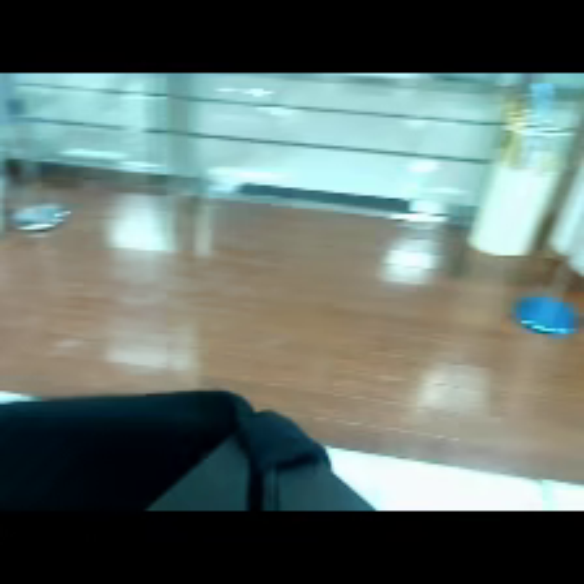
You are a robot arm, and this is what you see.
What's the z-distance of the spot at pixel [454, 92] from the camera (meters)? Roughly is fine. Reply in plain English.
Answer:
It's about 1.4 m away.
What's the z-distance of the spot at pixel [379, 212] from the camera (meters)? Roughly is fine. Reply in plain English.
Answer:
It's about 1.6 m away.
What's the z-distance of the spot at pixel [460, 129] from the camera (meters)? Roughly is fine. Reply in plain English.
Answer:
It's about 1.4 m away.
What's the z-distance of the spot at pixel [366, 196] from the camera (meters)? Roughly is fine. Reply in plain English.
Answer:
It's about 1.6 m away.
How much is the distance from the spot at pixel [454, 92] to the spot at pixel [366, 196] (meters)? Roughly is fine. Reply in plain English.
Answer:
Close to 0.3 m.
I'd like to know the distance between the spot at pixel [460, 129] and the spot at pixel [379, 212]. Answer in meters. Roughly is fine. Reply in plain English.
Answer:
It comes to 0.3 m.
